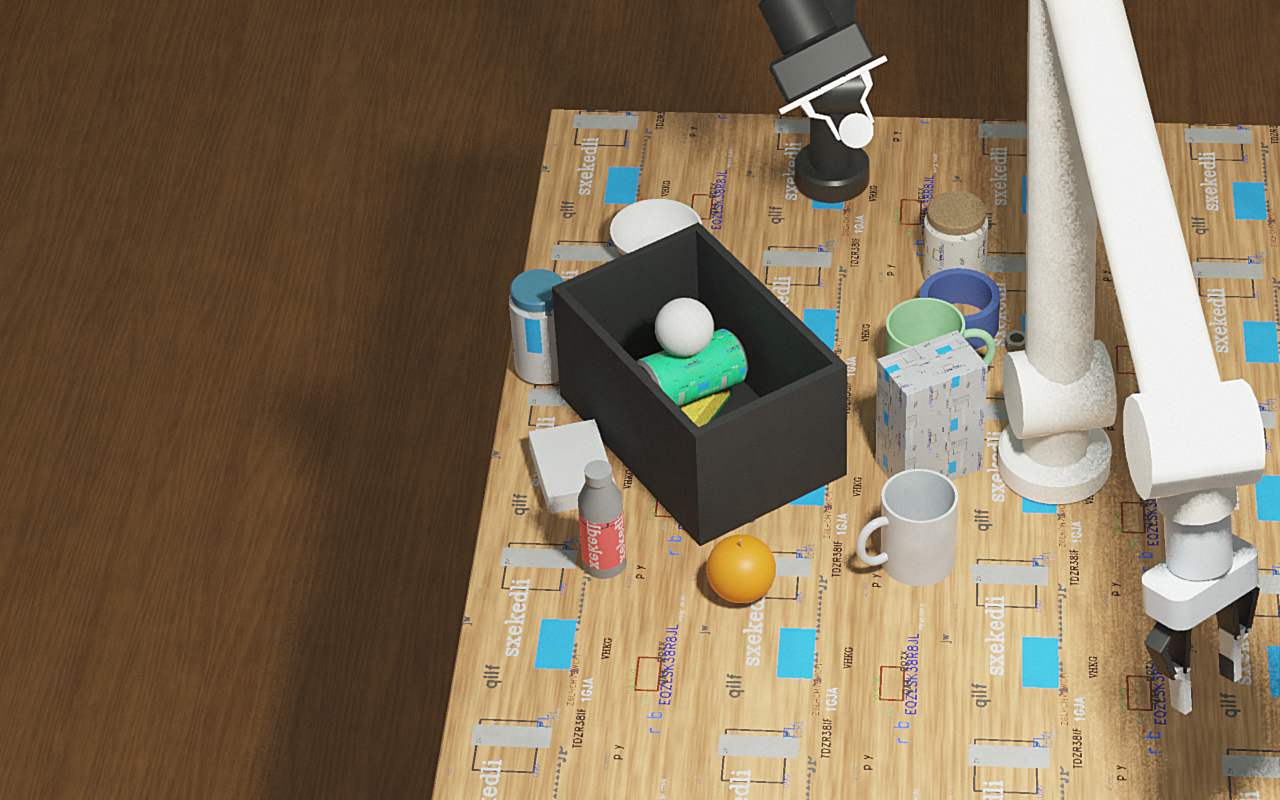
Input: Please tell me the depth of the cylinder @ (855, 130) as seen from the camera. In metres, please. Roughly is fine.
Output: 3.5 metres
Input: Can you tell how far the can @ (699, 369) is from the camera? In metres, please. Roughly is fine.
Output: 3.6 metres
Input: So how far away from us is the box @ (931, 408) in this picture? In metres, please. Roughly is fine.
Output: 3.5 metres
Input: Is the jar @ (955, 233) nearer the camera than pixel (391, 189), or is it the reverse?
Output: the jar @ (955, 233)
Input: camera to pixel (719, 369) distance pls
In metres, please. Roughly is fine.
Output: 3.6 metres
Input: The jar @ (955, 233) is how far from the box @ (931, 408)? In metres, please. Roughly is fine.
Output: 0.3 metres
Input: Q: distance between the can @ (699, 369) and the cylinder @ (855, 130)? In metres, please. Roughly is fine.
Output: 0.3 metres
